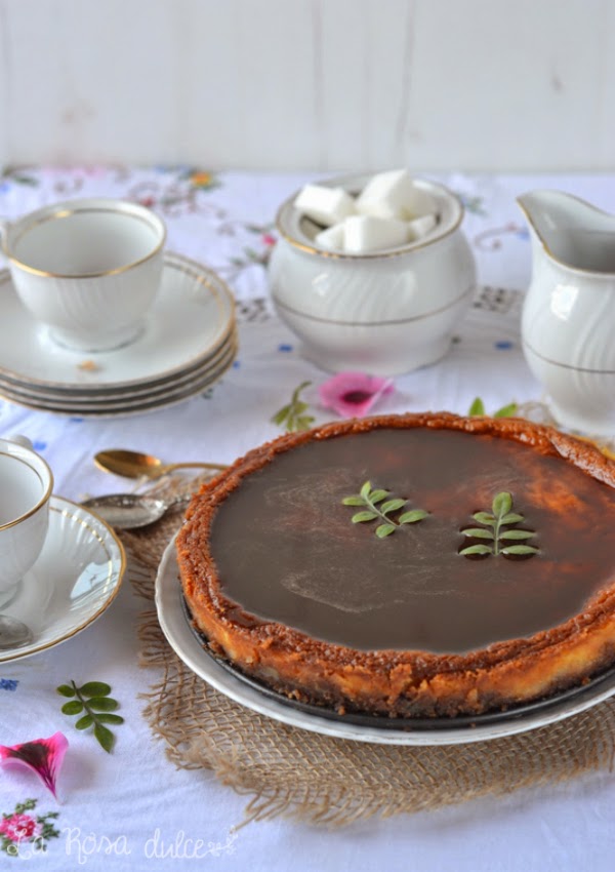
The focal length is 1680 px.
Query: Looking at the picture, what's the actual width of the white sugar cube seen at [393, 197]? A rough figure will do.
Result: Something like 3 cm.
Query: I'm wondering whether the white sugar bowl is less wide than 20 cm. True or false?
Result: True.
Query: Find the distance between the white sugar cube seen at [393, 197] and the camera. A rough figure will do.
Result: That's 94 cm.
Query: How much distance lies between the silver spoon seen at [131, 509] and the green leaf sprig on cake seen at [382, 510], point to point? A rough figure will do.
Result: Somewhere around 14 cm.
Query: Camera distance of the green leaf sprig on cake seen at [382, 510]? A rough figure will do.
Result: The green leaf sprig on cake seen at [382, 510] sits about 76 cm away.
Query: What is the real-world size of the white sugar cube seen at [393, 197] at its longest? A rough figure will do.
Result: 4 cm.
